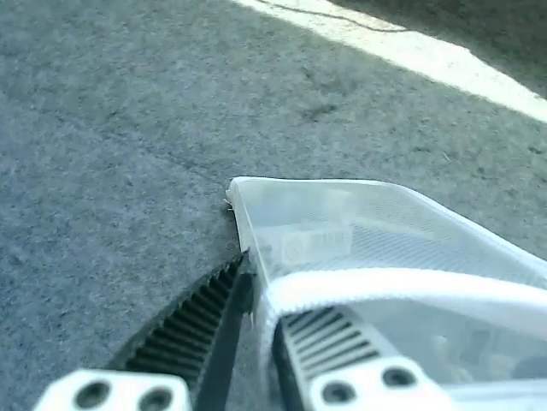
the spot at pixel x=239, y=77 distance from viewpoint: 13in
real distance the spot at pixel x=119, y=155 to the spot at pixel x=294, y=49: 7in
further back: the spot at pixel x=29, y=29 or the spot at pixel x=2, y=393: The spot at pixel x=29, y=29
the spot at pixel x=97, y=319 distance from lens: 11in
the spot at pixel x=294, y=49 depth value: 14in
